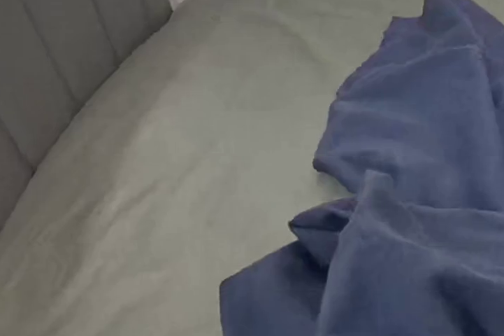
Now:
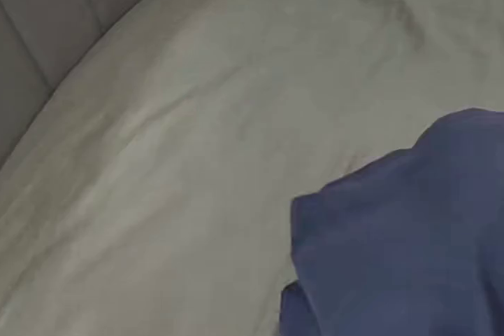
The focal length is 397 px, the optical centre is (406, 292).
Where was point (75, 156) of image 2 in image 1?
[61, 237]
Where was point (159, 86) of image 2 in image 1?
[135, 165]
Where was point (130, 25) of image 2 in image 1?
[104, 98]
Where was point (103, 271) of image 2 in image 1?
out of view
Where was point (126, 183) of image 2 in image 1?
[112, 266]
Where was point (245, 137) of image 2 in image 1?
[218, 217]
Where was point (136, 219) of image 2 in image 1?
[124, 302]
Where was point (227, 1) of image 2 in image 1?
[194, 72]
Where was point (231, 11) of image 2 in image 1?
[199, 83]
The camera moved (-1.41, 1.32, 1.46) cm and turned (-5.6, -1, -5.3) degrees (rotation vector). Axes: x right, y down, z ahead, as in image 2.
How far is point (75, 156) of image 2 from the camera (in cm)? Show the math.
Match in image 1: (61, 237)
Lens distortion: too large to triangulate
Depth ~ 25.0 cm
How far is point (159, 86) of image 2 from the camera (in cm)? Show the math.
Match in image 1: (135, 165)
Lens distortion: too large to triangulate
Depth ~ 27.8 cm
